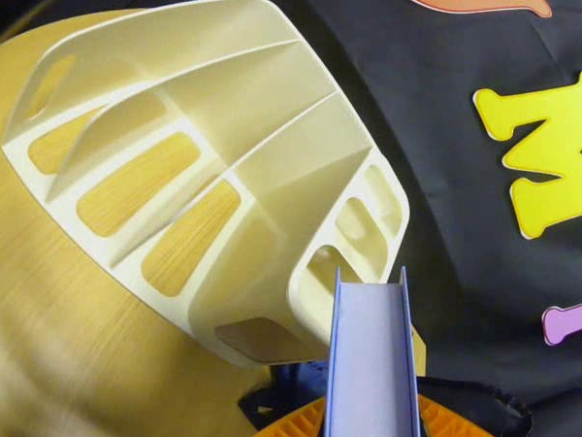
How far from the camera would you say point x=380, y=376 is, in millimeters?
approximately 107mm
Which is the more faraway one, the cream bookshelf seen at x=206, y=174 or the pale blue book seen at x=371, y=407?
the cream bookshelf
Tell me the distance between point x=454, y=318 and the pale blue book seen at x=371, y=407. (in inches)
approximately 26.8in
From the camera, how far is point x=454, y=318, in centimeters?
approximately 63.5cm
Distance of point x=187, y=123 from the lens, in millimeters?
approximately 358mm
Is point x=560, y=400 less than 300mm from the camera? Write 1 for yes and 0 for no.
0
